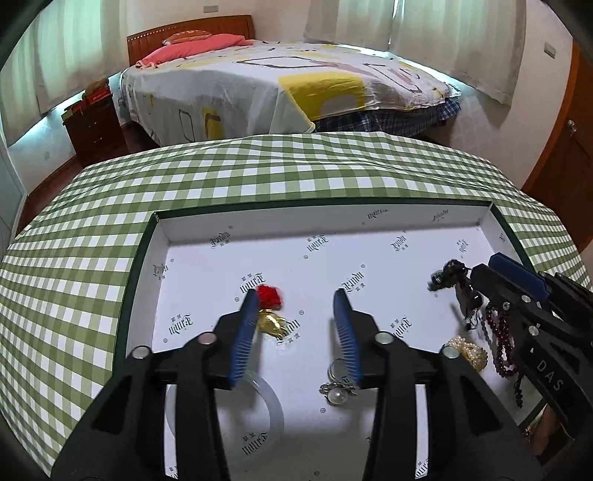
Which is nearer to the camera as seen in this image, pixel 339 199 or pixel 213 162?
pixel 339 199

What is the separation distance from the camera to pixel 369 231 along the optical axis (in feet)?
0.599

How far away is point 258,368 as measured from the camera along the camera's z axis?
0.115 m

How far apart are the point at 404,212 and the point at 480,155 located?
155.5 cm

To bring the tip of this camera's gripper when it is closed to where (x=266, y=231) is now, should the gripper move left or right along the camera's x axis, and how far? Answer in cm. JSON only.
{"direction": "left", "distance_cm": 2.3}

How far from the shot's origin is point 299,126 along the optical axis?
323 millimetres

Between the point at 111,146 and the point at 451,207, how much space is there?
2058 mm

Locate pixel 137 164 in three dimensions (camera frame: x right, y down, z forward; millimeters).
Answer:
(-260, -122, 291)

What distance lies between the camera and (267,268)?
0.158m

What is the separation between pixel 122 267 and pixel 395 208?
0.762 feet

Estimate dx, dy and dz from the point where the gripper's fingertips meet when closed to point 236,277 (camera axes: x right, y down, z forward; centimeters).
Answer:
(-4.2, -0.8, 2.2)

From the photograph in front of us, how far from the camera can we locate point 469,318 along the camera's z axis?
0.132 m

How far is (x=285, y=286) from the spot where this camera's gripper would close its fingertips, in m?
0.021

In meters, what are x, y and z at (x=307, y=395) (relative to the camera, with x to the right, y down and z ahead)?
(0.006, 0.088, 0.107)

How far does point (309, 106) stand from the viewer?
32.6 centimetres

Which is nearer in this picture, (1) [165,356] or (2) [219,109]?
(1) [165,356]

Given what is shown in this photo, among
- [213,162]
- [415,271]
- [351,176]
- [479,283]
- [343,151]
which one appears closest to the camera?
[479,283]

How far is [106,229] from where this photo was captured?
0.576 feet

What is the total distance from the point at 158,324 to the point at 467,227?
0.291 m

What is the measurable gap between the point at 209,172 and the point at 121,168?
212mm

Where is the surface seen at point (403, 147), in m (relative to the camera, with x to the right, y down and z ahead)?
(0.176, -0.153, 0.329)

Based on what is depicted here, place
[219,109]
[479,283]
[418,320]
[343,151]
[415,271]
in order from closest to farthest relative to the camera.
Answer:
[479,283]
[418,320]
[415,271]
[343,151]
[219,109]

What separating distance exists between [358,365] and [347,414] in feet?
0.215

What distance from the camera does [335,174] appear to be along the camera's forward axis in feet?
0.714

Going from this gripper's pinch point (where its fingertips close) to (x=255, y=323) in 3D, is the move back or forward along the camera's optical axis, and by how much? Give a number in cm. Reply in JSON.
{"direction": "back", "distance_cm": 2.6}

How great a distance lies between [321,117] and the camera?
0.361 metres
